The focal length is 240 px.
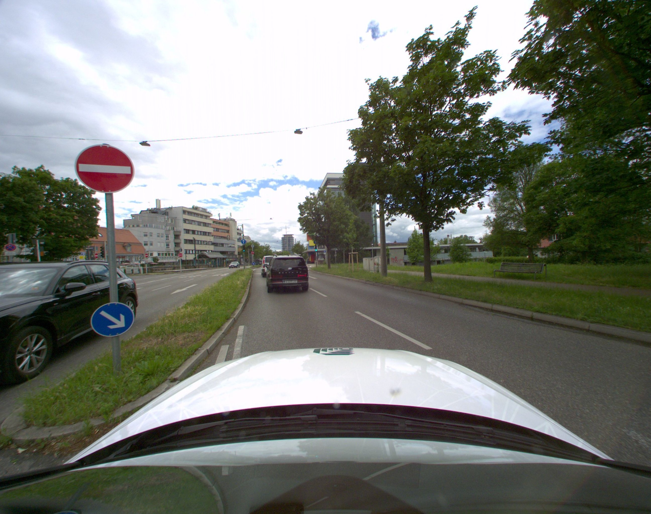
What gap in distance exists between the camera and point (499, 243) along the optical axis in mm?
39189

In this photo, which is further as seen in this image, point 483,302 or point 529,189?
point 529,189

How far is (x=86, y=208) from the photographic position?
2631cm

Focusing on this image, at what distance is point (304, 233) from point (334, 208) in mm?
4808

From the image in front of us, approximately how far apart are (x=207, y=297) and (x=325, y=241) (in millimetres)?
19323

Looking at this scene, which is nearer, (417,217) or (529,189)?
(417,217)

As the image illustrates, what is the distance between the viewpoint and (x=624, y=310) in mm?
5120

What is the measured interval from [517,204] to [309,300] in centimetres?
4253

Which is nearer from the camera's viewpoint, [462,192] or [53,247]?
[462,192]

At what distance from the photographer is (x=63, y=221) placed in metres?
24.3

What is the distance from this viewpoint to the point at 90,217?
89.4 ft

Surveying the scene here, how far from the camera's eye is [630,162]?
543 cm

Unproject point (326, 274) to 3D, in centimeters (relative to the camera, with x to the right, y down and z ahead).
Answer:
(-36, 173, 2236)

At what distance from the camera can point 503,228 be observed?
38.9 metres

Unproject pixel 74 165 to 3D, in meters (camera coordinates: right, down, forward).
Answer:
(-3.10, -1.08, 2.96)

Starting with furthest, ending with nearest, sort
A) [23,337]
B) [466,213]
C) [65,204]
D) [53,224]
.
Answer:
[65,204] > [53,224] > [466,213] > [23,337]

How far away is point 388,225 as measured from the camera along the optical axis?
572 inches

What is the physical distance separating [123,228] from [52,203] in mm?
58684

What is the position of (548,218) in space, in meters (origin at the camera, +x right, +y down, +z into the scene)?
(24.06, -4.01, 26.77)

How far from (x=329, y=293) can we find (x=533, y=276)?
1007cm

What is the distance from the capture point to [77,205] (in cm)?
2575

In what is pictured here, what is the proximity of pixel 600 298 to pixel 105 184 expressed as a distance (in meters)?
9.77

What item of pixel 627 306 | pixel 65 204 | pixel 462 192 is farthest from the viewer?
pixel 65 204
